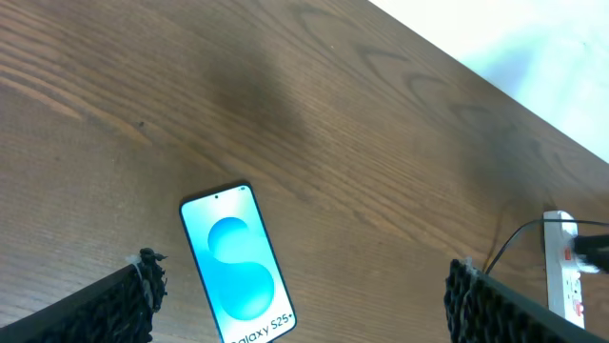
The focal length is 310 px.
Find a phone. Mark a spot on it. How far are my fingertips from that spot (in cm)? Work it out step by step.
Where the fingertips would meet: pixel (304, 281), depth ≈ 9.5 cm
Phone: pixel (231, 248), depth ≈ 30.3 cm
Forward = object depth - fingertip depth = 30.3 - 9.5 = 20.8 cm
Right of the fingertips ≈ -7.3 cm
Down from the fingertips ≈ 4.1 cm
Total distance = √(forward² + right² + down²) = √(20.8² + (-7.3)² + 4.1²) = 22.4 cm
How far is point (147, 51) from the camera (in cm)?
31.9
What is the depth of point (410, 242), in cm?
41.5
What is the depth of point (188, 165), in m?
0.312
